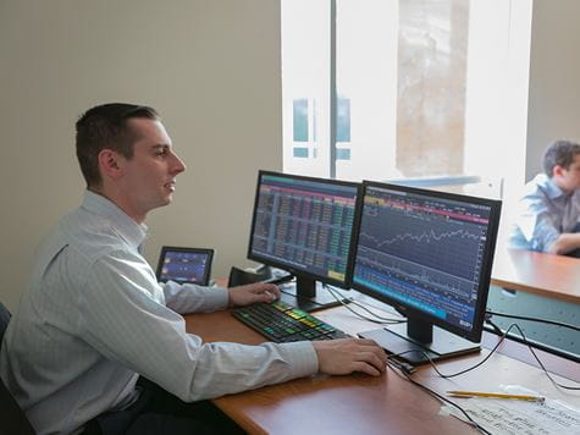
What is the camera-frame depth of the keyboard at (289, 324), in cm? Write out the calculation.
Edges: (232, 313), (347, 335)
Real size parallel to the image plane ≈ 36.0 cm
Size in pixels = sqrt((347 - 232)^2 + (335 - 313)^2) = 117 px
Focal length ≈ 580 px
Depth = focal length * real size / size in pixels = 580 * 36.0 / 117 = 178.5 cm
